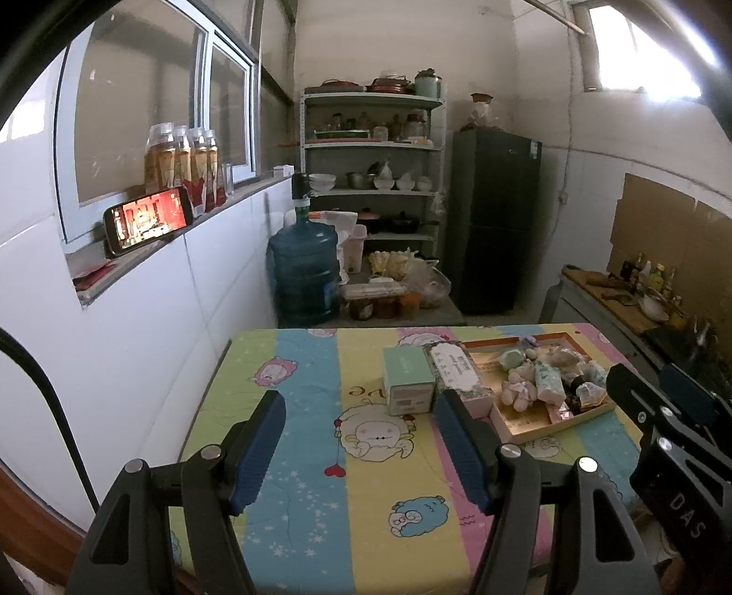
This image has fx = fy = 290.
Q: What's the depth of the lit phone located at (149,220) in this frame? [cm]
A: Close to 31.3 cm.
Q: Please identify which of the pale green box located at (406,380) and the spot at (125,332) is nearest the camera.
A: The spot at (125,332) is the nearer one.
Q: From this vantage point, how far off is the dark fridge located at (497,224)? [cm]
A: Roughly 186.8 cm.
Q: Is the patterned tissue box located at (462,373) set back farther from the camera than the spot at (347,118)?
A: nope
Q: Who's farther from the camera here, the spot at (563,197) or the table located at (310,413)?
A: the spot at (563,197)
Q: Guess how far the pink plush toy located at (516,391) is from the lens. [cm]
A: It's about 39.3 cm away.
